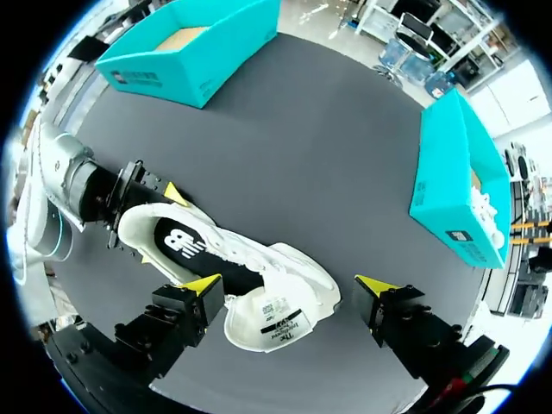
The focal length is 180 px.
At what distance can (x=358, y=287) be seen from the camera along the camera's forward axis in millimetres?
97

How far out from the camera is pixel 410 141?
0.311 metres

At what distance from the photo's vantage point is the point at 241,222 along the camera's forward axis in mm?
256

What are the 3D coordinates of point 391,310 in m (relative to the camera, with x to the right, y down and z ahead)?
(0.044, 0.042, 0.061)

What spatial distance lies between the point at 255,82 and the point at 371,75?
28.3 centimetres

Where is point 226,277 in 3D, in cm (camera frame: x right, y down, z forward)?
(-8.2, 8.4, 21.5)

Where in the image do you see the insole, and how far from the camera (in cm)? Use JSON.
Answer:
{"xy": [185, 246], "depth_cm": 20.7}

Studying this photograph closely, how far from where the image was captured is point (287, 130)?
0.276 m

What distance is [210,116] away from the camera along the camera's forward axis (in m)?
0.261

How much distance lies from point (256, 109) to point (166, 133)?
0.169 m

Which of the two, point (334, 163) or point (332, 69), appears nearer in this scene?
point (334, 163)

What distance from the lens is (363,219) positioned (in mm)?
281

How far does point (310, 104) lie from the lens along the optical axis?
11.26 inches

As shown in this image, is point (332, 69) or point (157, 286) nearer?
point (157, 286)

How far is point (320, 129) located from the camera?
28.4 centimetres

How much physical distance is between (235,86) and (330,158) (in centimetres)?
22.5

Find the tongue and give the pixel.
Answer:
(279, 321)

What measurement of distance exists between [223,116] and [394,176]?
0.327 metres

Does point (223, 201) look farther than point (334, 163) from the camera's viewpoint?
No
